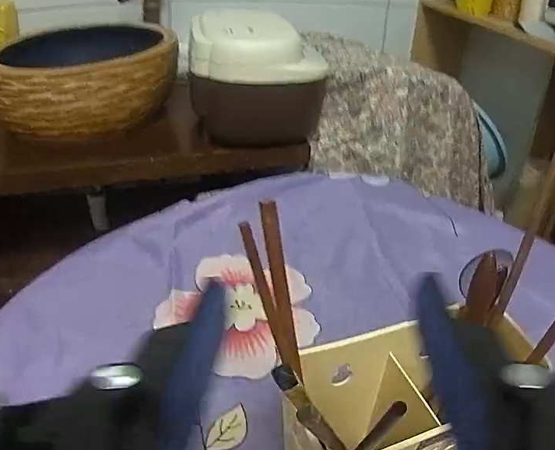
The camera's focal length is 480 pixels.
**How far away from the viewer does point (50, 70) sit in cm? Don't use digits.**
sixty-five centimetres

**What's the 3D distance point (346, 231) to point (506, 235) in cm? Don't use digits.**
twenty-two centimetres

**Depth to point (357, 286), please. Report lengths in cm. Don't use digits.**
fifty centimetres

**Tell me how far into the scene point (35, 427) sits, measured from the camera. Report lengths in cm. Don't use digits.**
eight centimetres

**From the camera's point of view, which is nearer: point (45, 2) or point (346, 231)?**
point (346, 231)

